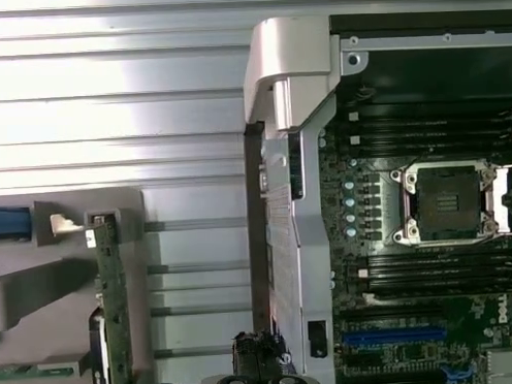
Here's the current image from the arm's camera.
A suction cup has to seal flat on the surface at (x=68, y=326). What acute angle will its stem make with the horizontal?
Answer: roughly 88 degrees
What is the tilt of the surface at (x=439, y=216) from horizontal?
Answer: roughly 1 degree
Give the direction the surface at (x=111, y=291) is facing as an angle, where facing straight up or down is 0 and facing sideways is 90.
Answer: roughly 88 degrees
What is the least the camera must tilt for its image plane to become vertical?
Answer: roughly 85 degrees
